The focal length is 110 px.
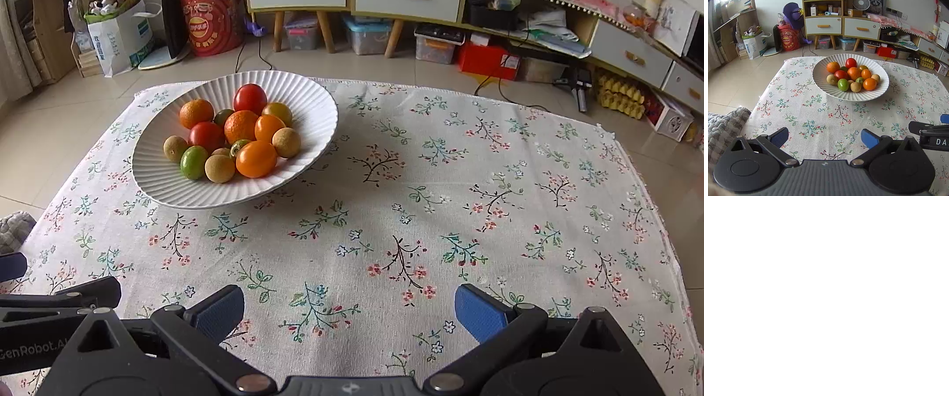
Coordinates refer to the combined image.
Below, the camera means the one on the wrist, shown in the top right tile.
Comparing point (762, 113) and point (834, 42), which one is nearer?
point (762, 113)

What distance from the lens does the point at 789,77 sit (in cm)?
35.2

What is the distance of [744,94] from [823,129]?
2.987 feet

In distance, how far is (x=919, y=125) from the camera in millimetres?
122

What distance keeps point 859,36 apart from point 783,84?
1014mm

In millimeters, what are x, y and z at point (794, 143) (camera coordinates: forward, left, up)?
(208, 68, -92)

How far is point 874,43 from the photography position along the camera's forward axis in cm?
106.0

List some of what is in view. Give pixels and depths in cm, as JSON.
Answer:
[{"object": "white ribbed bowl", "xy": [822, 81], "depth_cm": 28.7}]

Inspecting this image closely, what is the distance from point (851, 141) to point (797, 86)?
21.5 centimetres

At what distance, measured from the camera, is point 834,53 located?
1.141 meters

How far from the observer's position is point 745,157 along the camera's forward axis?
50mm

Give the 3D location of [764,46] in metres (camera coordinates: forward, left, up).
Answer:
(1.231, 0.848, 0.706)

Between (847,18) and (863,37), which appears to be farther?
(863,37)

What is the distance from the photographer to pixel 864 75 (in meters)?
0.286

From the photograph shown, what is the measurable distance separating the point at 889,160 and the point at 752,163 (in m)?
0.082

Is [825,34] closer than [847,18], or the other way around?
[847,18]

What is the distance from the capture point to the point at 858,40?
1.075 m

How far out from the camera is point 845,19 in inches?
35.11
